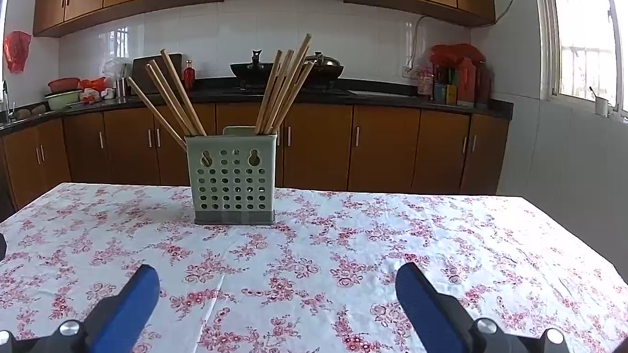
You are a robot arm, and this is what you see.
How long would a straight line from the perforated pale-green plastic holder at 231,167 to the chopstick at 192,116 be? A rough figure will do.
Answer: 4 inches
depth from camera for the perforated pale-green plastic holder
A rough figure will do.
Answer: 16 inches
Does a 2.2 inches opening suffice to grasp the perforated pale-green plastic holder across its width?
Answer: no
